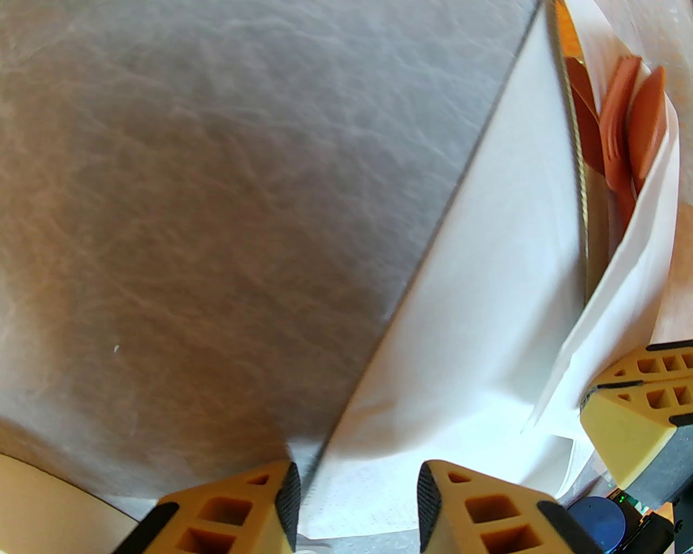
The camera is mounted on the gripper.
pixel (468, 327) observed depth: 9 cm
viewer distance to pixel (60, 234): 5 cm
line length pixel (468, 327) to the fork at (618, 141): 8 cm
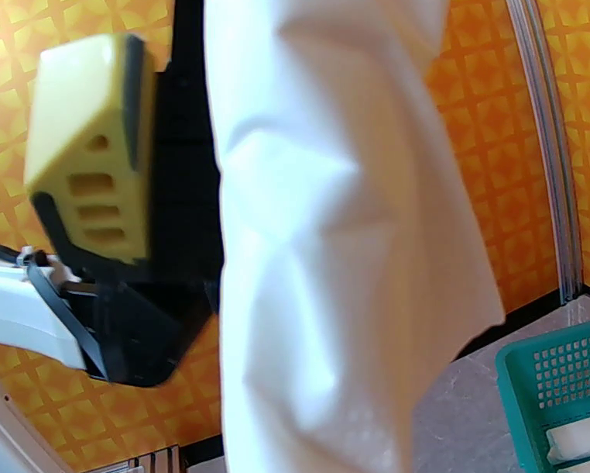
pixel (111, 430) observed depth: 74 cm
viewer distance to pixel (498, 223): 80 cm
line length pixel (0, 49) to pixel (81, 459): 64 cm
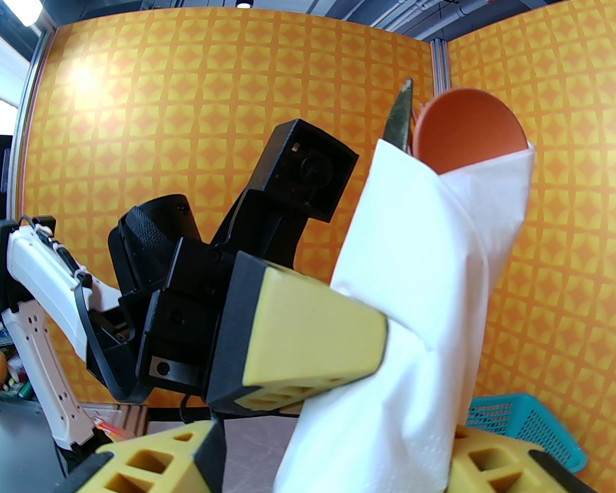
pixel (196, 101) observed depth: 61 cm
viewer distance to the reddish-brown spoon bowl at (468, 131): 9 cm
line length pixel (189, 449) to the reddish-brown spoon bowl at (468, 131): 12 cm
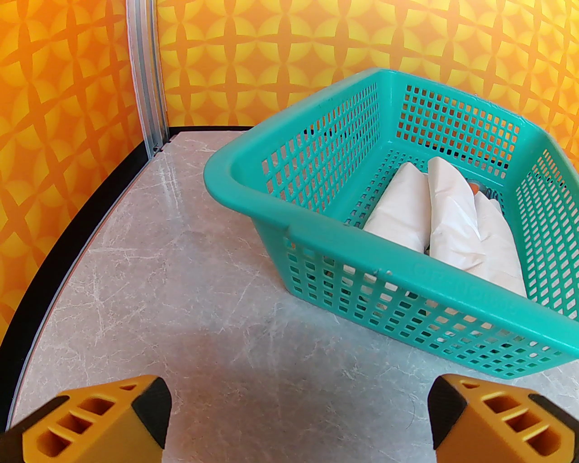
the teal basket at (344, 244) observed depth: 11 cm
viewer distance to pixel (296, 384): 17 cm
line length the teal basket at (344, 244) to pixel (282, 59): 36 cm
